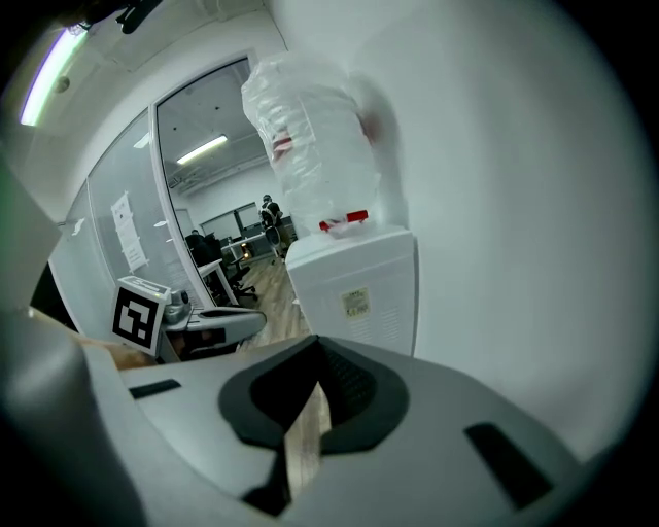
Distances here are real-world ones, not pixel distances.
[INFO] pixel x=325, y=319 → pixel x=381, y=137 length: 16.7 in.
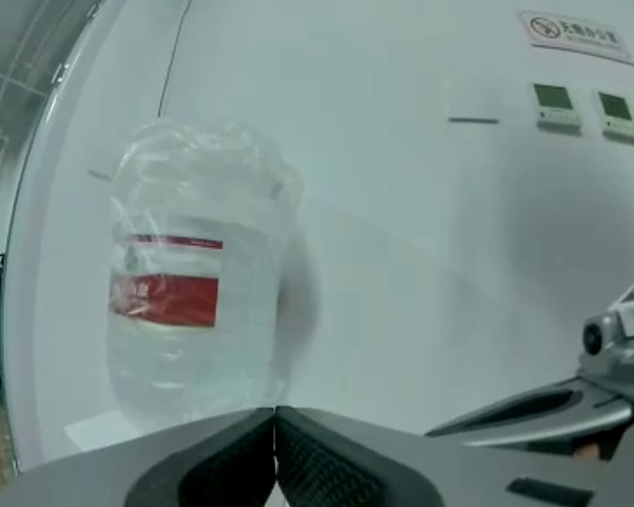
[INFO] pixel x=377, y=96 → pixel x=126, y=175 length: 17.6 in.
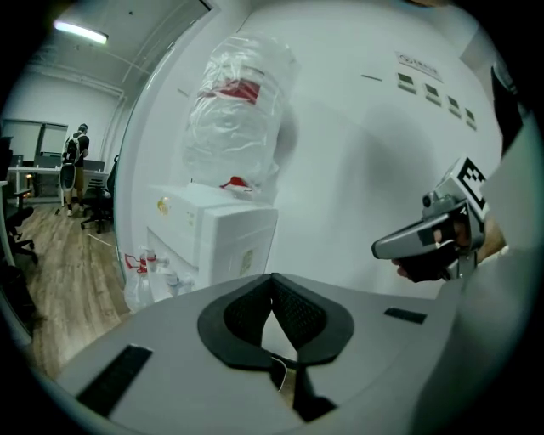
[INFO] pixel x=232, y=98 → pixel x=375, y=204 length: 17.6 in.
